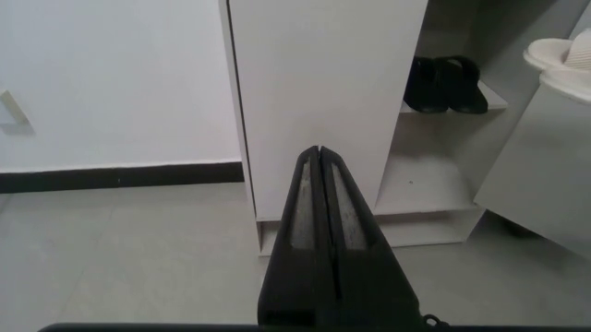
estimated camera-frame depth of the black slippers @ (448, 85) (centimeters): 59
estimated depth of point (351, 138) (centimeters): 50
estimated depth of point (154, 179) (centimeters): 86
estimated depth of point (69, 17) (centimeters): 59
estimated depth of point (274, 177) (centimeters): 53
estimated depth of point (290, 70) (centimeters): 41
